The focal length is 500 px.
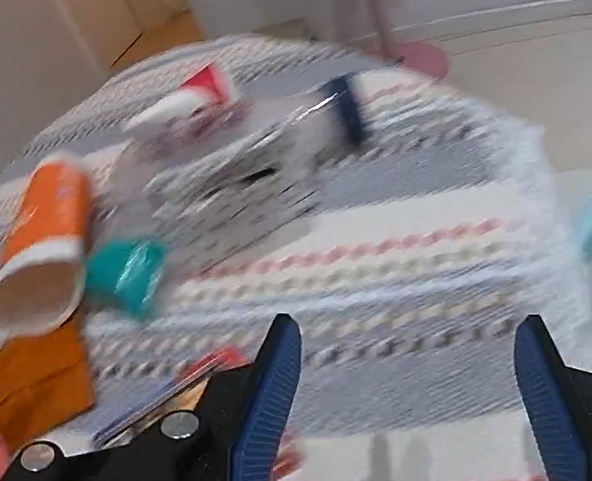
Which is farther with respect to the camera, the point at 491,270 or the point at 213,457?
the point at 491,270

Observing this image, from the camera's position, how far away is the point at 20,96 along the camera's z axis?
188.7 cm

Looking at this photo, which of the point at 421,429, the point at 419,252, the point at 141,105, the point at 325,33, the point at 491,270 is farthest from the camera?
the point at 325,33

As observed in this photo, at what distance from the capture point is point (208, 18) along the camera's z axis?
6.152 ft

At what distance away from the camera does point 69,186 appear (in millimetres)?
320

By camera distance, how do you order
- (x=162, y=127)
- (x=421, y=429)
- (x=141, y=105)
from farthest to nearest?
1. (x=141, y=105)
2. (x=162, y=127)
3. (x=421, y=429)

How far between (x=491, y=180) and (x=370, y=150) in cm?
7.9

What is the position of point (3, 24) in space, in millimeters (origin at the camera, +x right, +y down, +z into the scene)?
(-1316, -860, 1763)

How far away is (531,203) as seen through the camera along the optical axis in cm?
23.4

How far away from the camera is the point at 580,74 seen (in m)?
1.36

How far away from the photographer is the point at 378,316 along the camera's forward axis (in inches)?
8.97

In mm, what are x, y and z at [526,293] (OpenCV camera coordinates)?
(100, 24, 204)

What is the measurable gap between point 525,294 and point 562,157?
117.3cm

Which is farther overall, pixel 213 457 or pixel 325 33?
pixel 325 33

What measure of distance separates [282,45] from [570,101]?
4.004 ft

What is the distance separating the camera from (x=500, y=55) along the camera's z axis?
1.56 m

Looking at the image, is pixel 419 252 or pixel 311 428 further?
pixel 419 252

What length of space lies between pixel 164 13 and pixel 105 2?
1.543 feet

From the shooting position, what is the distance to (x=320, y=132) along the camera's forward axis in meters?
0.29

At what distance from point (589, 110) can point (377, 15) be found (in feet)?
2.51

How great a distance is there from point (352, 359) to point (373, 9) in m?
1.57

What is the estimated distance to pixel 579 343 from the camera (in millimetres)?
189

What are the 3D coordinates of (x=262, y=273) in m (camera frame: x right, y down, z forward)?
(-0.018, 0.018, 0.270)
